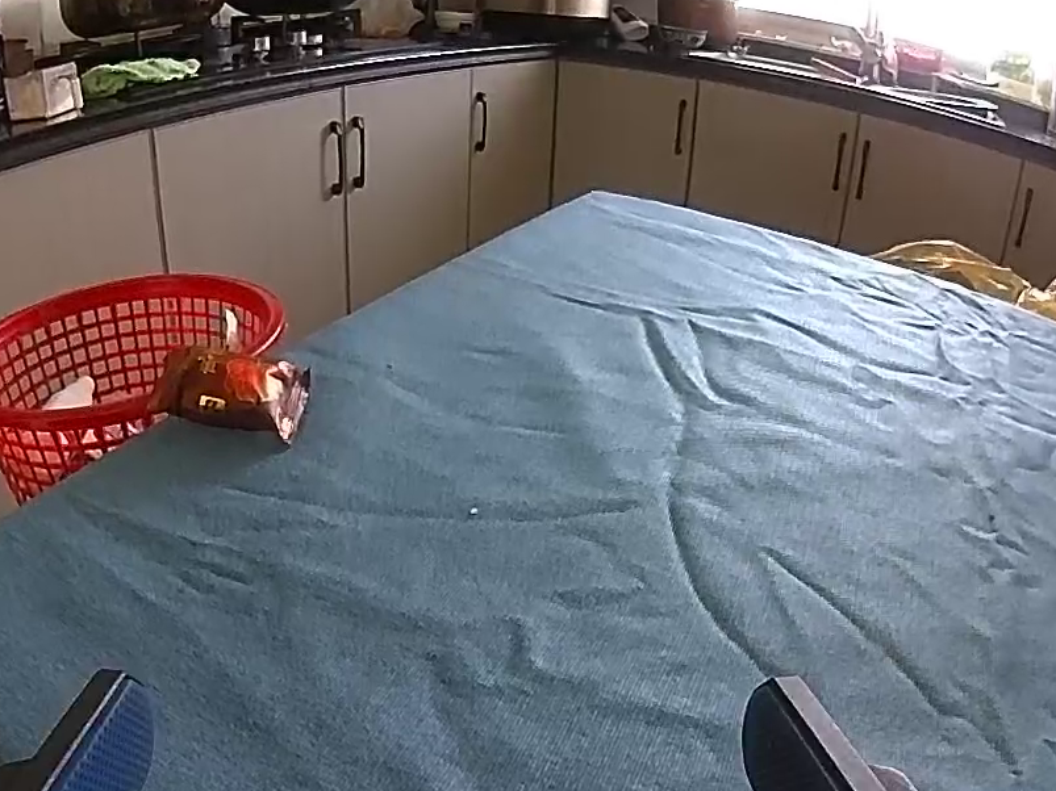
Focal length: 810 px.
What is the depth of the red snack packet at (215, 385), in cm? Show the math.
True size ≈ 6.8 cm
Endpoints: (163, 374), (304, 406)
Apparent size = √((304 - 163)² + (406 - 374)²) = 145 px
Depth = focal length · true size / apparent size = 810 · 6.8 / 145 = 38.0 cm
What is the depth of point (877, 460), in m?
0.365
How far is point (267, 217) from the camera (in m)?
1.207
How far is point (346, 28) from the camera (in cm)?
146.9
